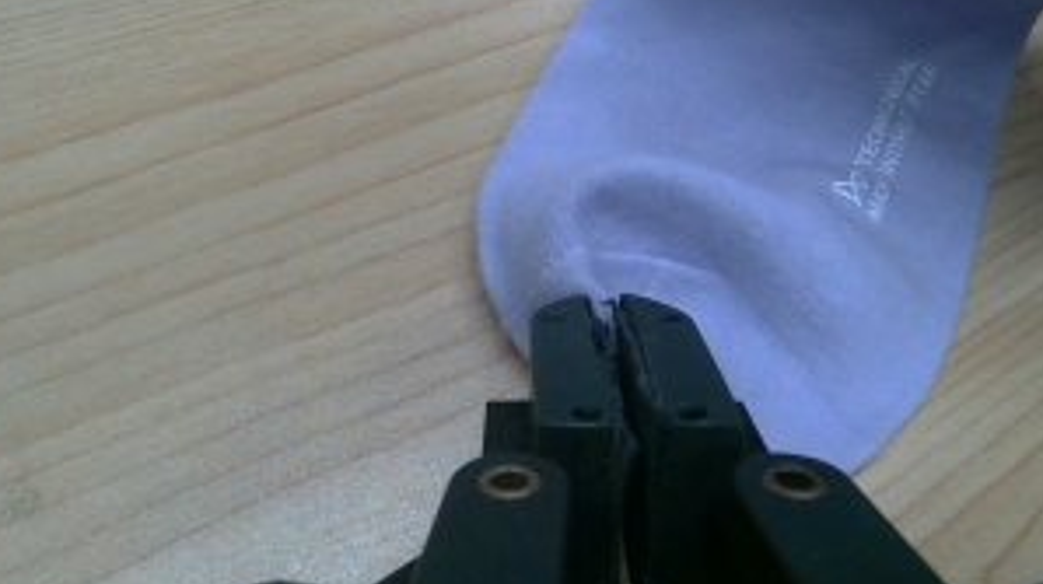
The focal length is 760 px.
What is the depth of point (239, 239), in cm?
12.5
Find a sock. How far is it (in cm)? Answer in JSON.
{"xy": [740, 173], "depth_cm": 12.1}
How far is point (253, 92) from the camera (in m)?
0.139
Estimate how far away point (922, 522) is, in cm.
11.1
